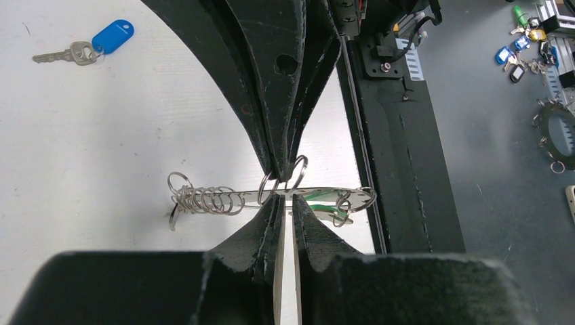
> Test item: indicate whether the blue key seen at (116,33) is located left or right of the gripper.
left
> The blue key seen at (116,33): still ahead of the fingertips after they advance 40 cm in the direction they face?
no
> hmm, the silver key seen at (72,54)... left of my hand or right?
left
> What distance along the pointing axis separates the jaws from the silver key seen at (72,54)?
approx. 19.5 cm
